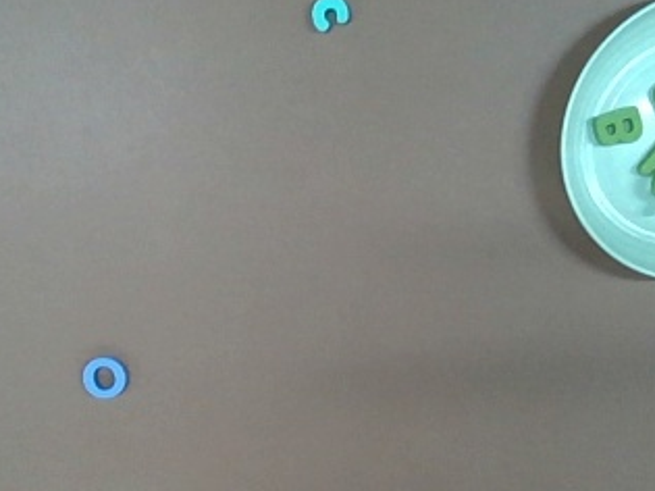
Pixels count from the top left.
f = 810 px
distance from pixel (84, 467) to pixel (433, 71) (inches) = 16
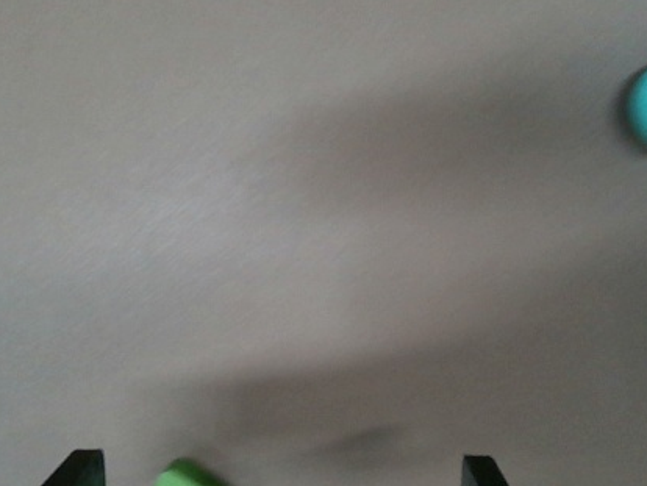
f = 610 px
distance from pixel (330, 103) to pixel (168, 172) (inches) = 2
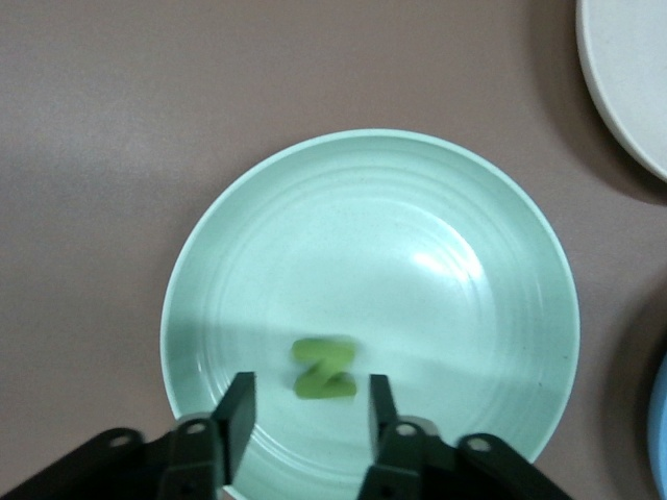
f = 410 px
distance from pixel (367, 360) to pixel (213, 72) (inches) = 7
